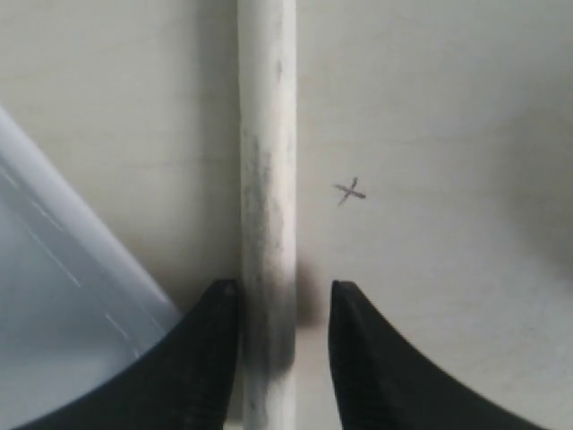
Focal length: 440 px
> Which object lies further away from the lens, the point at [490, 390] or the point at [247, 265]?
the point at [490, 390]
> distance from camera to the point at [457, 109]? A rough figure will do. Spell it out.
five inches
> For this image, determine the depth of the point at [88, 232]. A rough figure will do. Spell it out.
four inches
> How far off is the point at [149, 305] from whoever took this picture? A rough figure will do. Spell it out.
four inches
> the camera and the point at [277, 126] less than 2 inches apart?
no
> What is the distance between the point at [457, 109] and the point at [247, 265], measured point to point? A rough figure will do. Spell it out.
three inches
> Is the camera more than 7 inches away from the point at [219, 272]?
no
